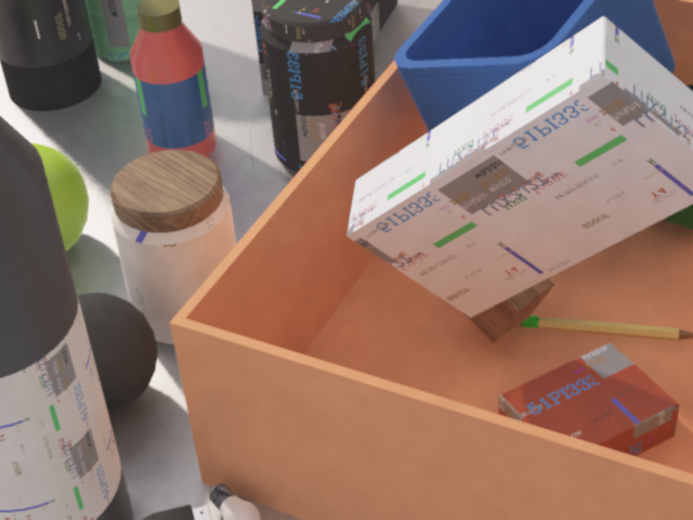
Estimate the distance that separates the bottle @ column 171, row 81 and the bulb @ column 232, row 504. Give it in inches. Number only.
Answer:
13.6
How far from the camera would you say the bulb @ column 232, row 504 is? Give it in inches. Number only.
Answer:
27.2
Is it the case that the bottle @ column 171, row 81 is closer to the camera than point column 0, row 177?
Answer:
nope
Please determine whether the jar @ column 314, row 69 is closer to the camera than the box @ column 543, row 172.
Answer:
nope
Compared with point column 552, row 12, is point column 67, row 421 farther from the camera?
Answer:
nope
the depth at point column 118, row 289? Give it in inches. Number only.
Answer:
33.8
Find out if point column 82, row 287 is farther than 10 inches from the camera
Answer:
yep
